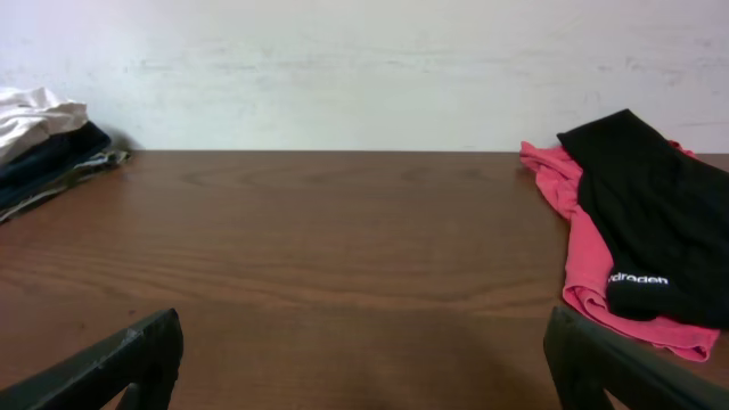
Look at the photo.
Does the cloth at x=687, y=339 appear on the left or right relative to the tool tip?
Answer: right
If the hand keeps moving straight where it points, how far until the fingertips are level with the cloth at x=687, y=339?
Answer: 134 millimetres
